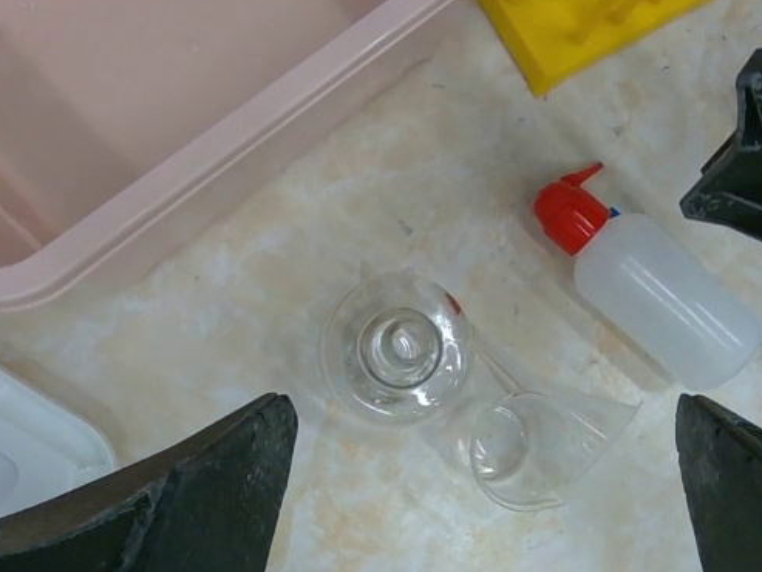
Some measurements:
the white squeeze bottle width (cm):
5.8
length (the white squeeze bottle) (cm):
15.1
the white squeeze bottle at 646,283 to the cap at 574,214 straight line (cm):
5.6
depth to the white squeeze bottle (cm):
37.1
